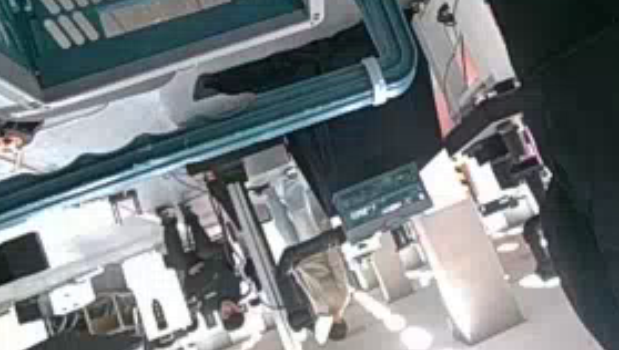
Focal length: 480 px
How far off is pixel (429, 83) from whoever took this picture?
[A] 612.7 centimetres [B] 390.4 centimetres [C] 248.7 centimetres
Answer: C
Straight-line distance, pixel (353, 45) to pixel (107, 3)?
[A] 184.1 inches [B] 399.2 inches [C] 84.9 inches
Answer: C
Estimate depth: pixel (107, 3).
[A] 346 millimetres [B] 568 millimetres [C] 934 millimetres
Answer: A
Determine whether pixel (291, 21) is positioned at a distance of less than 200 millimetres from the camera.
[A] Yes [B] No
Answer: B
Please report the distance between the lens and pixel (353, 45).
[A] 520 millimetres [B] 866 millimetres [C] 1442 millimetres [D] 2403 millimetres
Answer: D
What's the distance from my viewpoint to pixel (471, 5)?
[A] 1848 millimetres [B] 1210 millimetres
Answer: A
